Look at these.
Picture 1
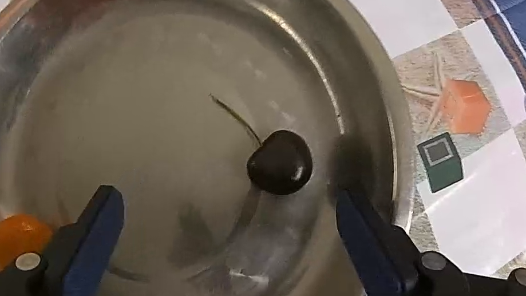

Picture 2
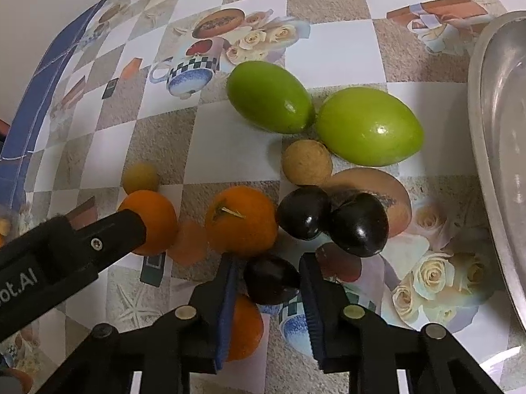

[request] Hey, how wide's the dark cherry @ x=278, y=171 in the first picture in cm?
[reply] 2.8 cm
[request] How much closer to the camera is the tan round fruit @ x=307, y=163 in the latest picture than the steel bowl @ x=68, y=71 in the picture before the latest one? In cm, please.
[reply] 6.6 cm
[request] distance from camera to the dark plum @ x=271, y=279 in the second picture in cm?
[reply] 11.9 cm
